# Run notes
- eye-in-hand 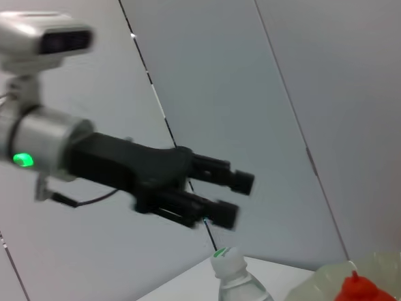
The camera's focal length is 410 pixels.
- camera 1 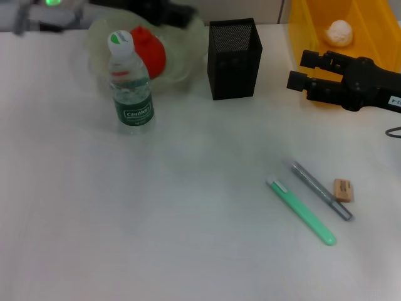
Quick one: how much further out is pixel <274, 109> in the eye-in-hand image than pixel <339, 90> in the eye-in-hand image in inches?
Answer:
roughly 4.6 in
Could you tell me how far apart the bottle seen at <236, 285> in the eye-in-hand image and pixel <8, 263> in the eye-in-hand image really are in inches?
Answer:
roughly 23.8 in
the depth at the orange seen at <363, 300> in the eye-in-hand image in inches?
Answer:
roughly 17.7 in
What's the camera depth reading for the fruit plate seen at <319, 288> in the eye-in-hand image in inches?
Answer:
roughly 21.3 in
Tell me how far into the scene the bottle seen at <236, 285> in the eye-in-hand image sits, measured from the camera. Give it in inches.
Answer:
roughly 15.7 in
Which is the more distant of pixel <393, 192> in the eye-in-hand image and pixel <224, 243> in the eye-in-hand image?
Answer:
pixel <224, 243> in the eye-in-hand image
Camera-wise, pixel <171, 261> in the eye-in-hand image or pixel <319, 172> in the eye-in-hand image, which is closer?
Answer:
pixel <319, 172> in the eye-in-hand image
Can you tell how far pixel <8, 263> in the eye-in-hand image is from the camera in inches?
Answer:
roughly 32.6 in
